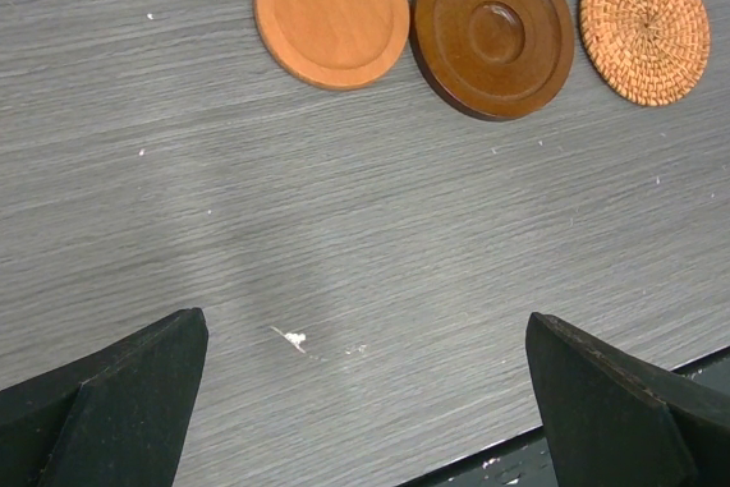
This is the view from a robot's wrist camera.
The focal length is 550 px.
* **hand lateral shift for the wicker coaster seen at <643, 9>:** Right: 19 cm.
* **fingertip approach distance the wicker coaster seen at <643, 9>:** 29 cm.
